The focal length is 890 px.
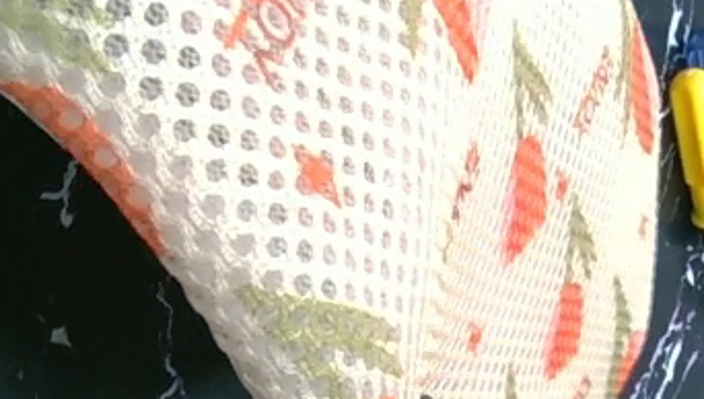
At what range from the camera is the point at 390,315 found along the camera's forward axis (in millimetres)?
104

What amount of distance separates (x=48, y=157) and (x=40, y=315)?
3.7 centimetres

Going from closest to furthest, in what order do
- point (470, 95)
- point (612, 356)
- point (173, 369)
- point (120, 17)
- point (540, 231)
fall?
point (120, 17), point (470, 95), point (540, 231), point (612, 356), point (173, 369)

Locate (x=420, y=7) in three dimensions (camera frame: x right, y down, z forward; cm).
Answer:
(0.9, -2.3, 11.3)

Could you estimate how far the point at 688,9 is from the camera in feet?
1.286

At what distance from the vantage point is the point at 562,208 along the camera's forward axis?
0.559ft

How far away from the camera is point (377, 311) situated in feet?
0.334

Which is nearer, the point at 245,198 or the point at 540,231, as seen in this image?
the point at 245,198

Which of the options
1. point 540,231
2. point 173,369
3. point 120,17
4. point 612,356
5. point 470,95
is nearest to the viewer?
point 120,17

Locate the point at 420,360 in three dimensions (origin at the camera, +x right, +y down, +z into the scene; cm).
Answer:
(0.9, 2.1, 11.1)

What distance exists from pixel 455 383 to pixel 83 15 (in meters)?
0.089

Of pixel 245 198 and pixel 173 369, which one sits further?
pixel 173 369

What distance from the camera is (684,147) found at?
405 millimetres

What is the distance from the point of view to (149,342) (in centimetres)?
23.0

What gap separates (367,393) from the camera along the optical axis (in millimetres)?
101

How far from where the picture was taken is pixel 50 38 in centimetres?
8.5

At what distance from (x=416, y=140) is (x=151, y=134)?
3.5 centimetres

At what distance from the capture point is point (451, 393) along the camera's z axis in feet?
0.480

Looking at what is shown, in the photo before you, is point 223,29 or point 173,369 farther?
point 173,369

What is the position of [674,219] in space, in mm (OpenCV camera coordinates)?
(154, 10, 421)

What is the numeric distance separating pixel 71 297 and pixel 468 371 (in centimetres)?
10.7

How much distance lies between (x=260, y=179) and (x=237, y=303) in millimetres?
13

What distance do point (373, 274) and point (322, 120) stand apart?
1.8cm
